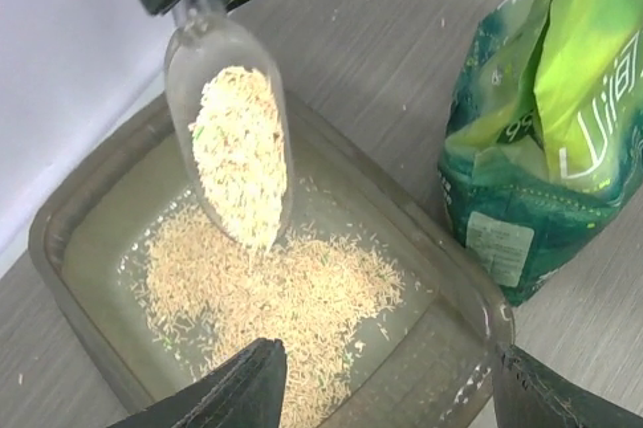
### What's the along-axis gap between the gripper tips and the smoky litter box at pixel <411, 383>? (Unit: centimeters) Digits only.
9.8

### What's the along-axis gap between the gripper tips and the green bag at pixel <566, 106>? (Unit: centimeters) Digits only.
13.8

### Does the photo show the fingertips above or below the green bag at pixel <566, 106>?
below

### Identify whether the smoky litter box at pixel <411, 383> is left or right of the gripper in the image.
right

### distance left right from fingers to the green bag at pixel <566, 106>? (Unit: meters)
0.083 right

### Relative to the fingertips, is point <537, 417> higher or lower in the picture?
lower

